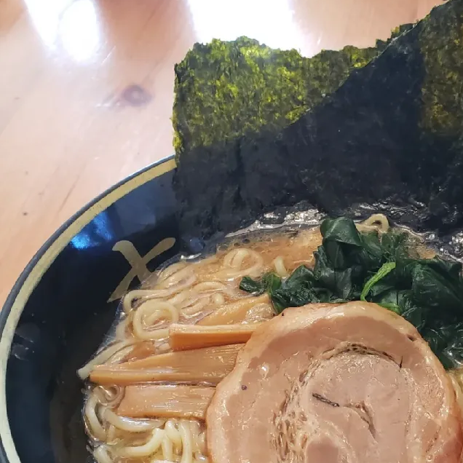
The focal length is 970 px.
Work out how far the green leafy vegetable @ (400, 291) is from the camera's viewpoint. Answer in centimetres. 32.8
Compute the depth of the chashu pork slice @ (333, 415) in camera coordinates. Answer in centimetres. 29.4
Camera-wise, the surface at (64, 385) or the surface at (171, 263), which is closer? surface at (64, 385)
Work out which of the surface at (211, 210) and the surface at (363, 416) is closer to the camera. surface at (363, 416)
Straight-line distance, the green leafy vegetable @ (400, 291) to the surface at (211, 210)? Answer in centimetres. 7.4
